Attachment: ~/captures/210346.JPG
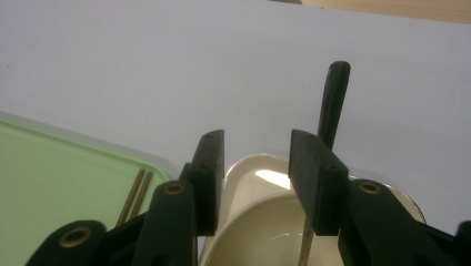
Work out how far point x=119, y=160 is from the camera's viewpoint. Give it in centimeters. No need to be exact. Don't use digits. Twenty-three centimetres
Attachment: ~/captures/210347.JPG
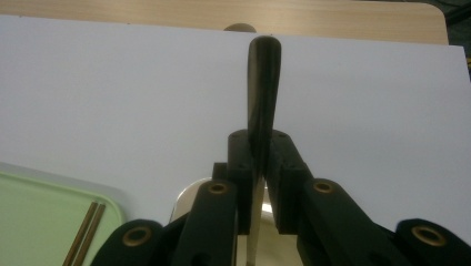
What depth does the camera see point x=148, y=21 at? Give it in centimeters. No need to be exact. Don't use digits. Thirty-four centimetres
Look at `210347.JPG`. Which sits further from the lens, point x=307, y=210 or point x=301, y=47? Point x=301, y=47
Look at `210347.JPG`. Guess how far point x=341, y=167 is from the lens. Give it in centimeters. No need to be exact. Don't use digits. Twenty centimetres
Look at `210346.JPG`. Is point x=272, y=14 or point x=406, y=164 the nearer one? Point x=406, y=164
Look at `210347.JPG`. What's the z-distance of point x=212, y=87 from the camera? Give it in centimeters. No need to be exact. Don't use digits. Twenty-six centimetres
